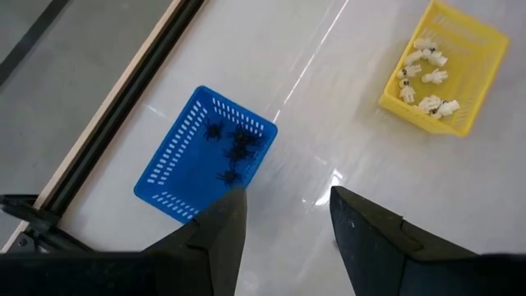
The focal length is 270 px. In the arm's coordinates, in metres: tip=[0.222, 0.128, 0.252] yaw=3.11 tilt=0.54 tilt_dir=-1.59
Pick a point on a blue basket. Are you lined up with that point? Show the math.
Blue basket: at (205, 154)
Spot straight below the gripper: (274, 201)
Offset right in the image ≈ -0.095 m
Offset up in the image ≈ 0.063 m
Image right, in the arm's axes = (cos(yaw), sin(yaw)) = (cos(3.11), sin(3.11)) = (-1.000, 0.032)
Image up, in the arm's axes = (-sin(yaw), cos(yaw)) = (-0.032, -1.000)
Move = offset right × image right + offset up × image up = -0.095 × (-1.000, 0.032) + 0.063 × (-0.032, -1.000) = (0.093, -0.066) m
Target = tip + move = (0.222, 0.128) + (0.093, -0.066) = (0.315, 0.062) m
Distance to move = √(0.093² + (-0.066)²) = 0.114 m
Lined up (within 0.02 m)? 0.114 ≥ 0.02, so no
